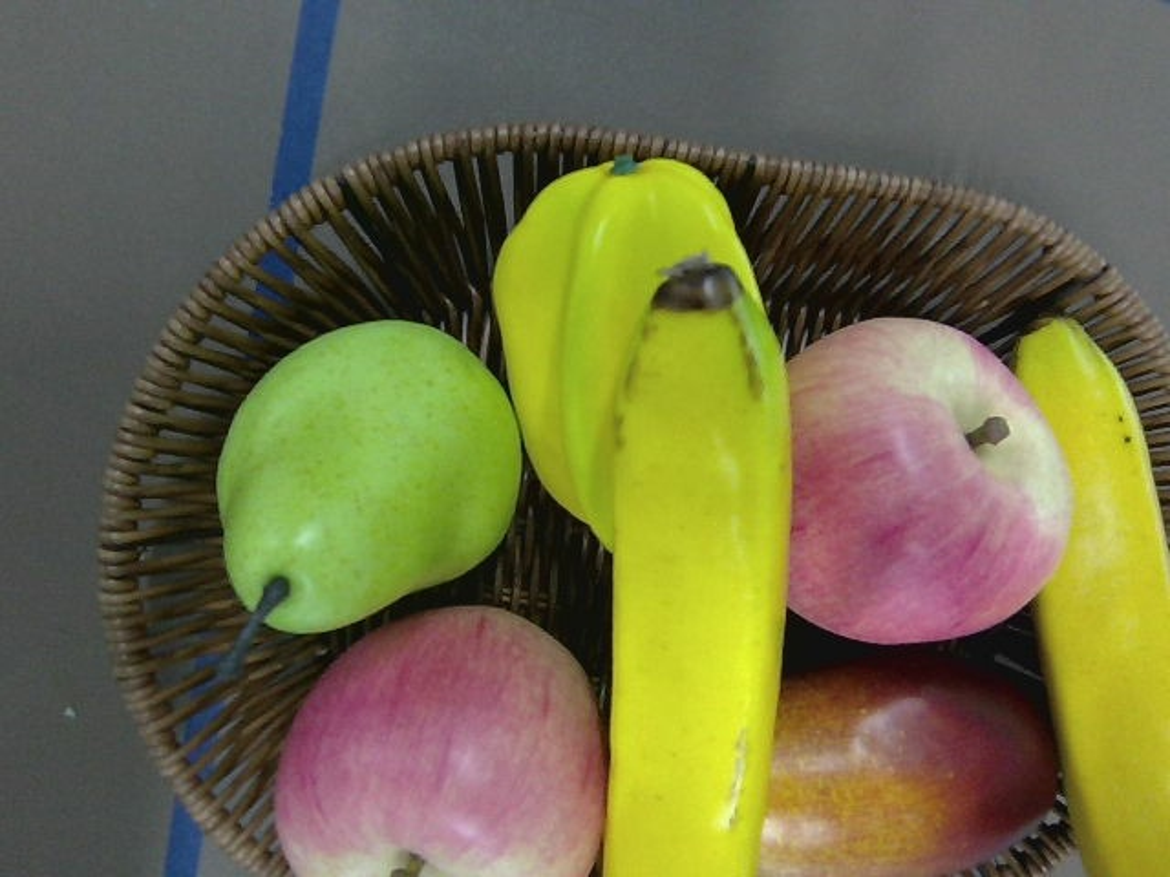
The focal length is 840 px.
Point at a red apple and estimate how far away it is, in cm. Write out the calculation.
Pixel: (445, 744)
Edges: (286, 741), (602, 741)
Span in pixels = 602 - 286 = 316 px
Actual span ≈ 7.6 cm
Distance from the camera = focal length · actual span / span in pixels = 840 · 7.6 / 316 = 20.2 cm
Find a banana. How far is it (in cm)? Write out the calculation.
Pixel: (701, 461)
Edges: (614, 568), (784, 572)
Span in pixels = √((784 - 614)² + (572 - 568)²) = 170 px
Actual span ≈ 3.4 cm
Distance from the camera = focal length · actual span / span in pixels = 840 · 3.4 / 170 = 16.8 cm
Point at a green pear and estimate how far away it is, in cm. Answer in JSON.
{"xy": [368, 479], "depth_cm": 17.4}
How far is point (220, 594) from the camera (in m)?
0.23
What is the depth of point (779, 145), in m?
0.26
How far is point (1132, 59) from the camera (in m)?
0.27
